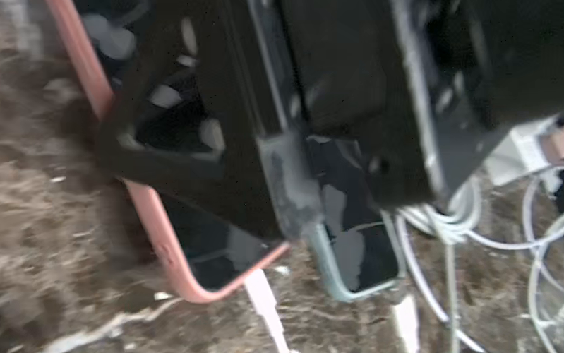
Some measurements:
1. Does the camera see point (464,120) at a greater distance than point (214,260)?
no
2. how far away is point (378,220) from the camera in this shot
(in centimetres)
32.1 centimeters
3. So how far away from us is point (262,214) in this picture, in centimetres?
11.6 centimeters
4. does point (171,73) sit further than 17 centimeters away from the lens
no
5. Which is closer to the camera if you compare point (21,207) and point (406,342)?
point (21,207)
